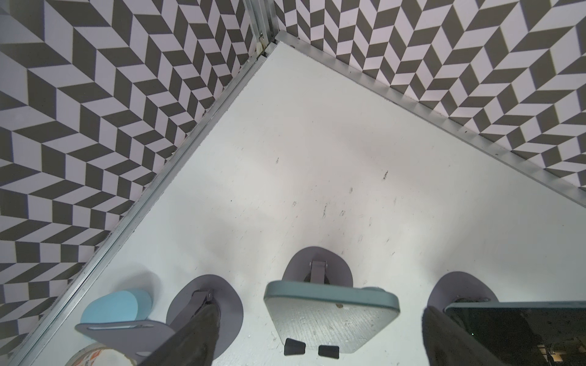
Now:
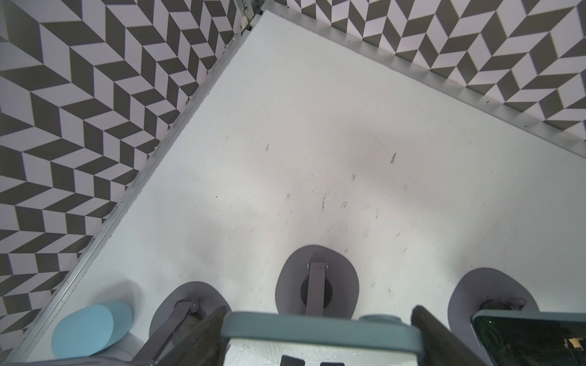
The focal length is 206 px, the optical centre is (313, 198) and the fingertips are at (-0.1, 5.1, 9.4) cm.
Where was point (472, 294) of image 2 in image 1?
[447, 293]
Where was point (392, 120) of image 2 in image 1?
[386, 143]
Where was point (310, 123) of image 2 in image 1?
[315, 141]
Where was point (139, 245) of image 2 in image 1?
[159, 241]
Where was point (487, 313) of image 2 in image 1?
[455, 305]
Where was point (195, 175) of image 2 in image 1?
[212, 181]
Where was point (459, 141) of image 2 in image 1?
[440, 164]
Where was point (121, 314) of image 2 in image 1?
[143, 301]
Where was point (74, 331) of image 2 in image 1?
[102, 313]
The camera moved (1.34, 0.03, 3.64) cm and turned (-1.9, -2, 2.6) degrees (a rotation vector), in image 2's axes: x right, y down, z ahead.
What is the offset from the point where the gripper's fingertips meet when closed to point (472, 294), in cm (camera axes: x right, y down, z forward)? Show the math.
Same point in image 1: (447, 293)
Lens distortion: small, but non-square pixels can throw off triangulation
Depth by eye ≈ 20.7 cm
Right of the camera ≈ 15.9 cm
Down from the camera ≈ 9.0 cm
Offset = (right, down, depth) - fingertips = (15.9, 9.0, 20.7) - (-0.1, 5.1, 9.4) = (16.0, 3.9, 11.3) cm
If I closed now, would that point be between the fingertips? no
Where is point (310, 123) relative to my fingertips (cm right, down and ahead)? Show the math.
Same point in image 1: (315, 141)
Lens distortion: small
Without the rotation = (315, 141) rotated by (1.9, 2, -2.6) degrees = (319, 133)
Parallax in y = 133 - 123 = 10 px
Pixels from centre = 133 - 198 = -65 px
Depth = (focal length · move down - pixels from centre · move ahead) / parallax = (206 · 0.03 - (-65) · 3.64) / 10 = (6.18 - (-236.6)) / 10 = 242.78 / 10 = 24.3 cm
Right of the camera ≈ -0.3 cm
Down from the camera ≈ -8.3 cm
Offset = (right, down, depth) - fingertips = (-0.3, -8.3, 24.3) - (-0.1, 5.1, 9.4) = (-0.2, -13.4, 14.9) cm
If I closed now, would that point be between the fingertips? no
